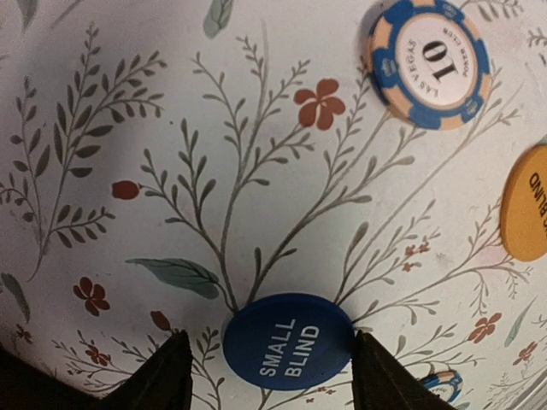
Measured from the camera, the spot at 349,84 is 7.4 cm away.
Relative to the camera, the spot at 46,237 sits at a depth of 8.6 cm.
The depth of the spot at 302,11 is 6.8 cm.
